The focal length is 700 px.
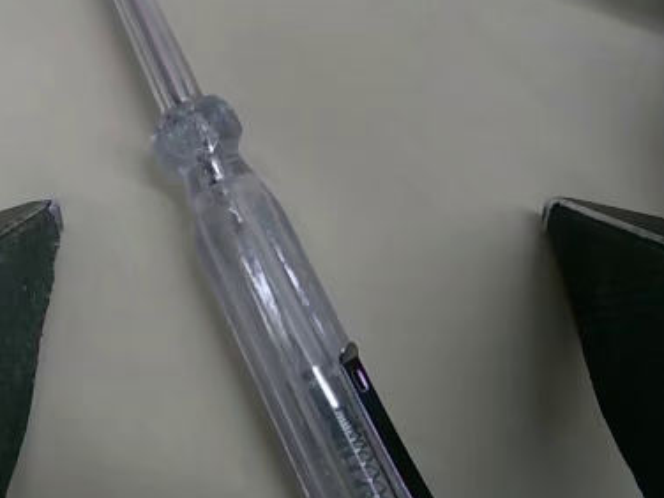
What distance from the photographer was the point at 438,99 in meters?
0.109

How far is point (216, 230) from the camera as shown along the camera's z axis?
0.300 feet

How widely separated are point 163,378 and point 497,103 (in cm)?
6.5

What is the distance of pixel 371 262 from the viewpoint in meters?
0.101

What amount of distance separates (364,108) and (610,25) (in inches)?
1.79

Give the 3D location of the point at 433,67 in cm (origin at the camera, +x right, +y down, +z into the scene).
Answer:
(1.6, -2.9, 11.1)

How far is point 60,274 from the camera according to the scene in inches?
3.72

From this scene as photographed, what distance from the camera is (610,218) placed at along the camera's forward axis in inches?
3.37

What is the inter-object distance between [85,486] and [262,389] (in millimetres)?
25

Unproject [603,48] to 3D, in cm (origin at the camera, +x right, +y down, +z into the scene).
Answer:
(4.5, -3.3, 11.5)

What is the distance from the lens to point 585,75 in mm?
113

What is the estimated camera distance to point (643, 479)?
0.080 meters

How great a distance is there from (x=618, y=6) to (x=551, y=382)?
6.5 centimetres

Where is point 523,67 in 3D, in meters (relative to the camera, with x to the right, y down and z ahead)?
(0.031, -0.029, 0.112)

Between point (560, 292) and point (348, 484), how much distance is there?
0.042 meters

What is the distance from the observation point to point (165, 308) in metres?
0.095

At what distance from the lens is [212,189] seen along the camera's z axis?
3.66 inches

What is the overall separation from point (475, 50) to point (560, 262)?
3.8cm
